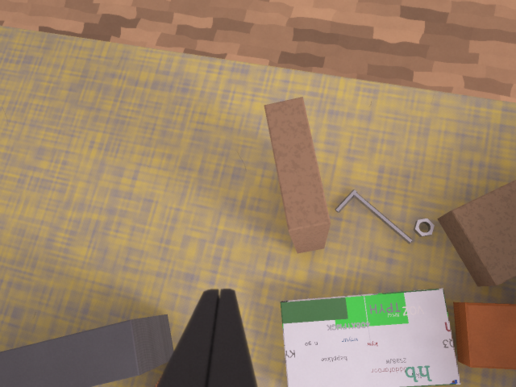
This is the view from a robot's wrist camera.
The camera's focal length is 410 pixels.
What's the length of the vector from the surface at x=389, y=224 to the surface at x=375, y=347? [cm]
9.3
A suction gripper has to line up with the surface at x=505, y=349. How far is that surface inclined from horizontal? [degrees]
0
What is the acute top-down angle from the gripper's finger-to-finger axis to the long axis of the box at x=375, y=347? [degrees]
3
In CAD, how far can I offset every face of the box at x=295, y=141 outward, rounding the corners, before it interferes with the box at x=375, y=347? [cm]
3.6
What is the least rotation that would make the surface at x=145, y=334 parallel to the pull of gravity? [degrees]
0
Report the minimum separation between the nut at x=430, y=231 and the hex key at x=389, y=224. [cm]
0.6
